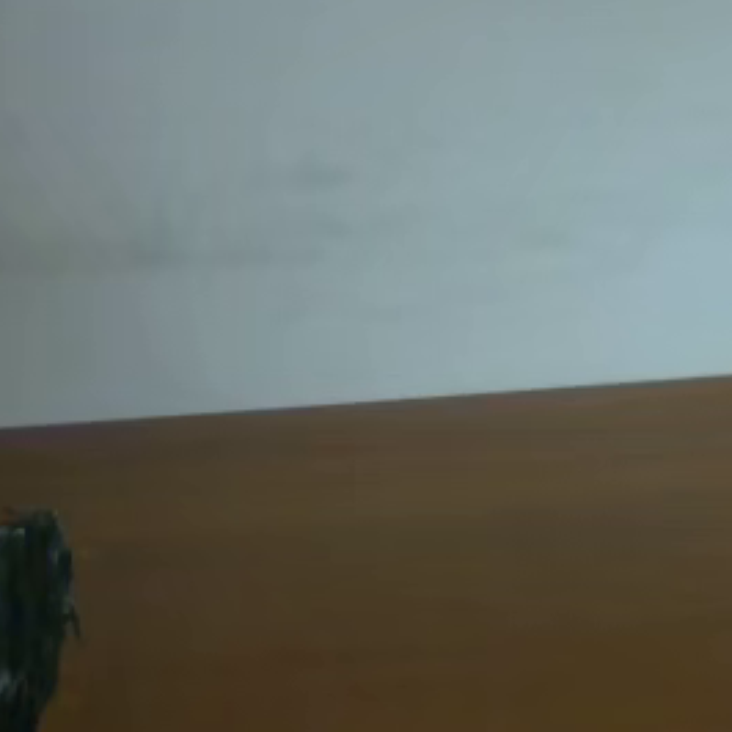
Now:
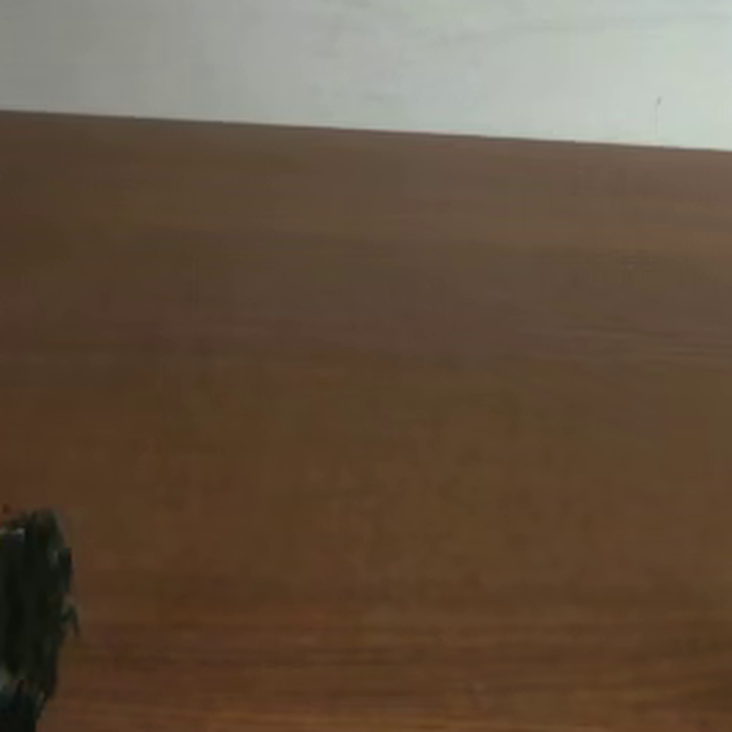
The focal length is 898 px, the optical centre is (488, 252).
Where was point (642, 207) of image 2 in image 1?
[597, 448]
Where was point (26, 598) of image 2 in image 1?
on the gripper
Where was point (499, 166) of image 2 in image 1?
[460, 422]
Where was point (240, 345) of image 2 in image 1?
[222, 647]
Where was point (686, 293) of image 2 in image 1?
[645, 534]
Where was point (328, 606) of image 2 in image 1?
out of view
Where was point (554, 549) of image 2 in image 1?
out of view
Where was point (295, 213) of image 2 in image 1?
[270, 496]
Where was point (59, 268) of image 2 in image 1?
hidden
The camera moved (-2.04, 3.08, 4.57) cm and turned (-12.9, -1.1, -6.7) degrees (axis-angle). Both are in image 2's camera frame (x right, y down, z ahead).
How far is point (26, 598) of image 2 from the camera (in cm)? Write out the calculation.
Match in image 1: it moves with the camera, so can't triangulate
Depth by eye ≈ 8.8 cm
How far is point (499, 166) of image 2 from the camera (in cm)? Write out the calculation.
Match in image 1: (460, 422)
Lens distortion: small
Without the rotation = (460, 422) rotated by (12.9, 1.1, 6.7) degrees = (470, 215)
Shift in y = 215 − 166 = 49 px
Pixels from centre = 215 − 252 = -37 px
Depth = (focal length × move down − pixels from centre × move ahead) / shift = (898 × 3.08 − (-37) × 4.57) / 49 = (2765.84 − (-169.09)) / 49 = 2934.93 / 49 = 59.9 cm
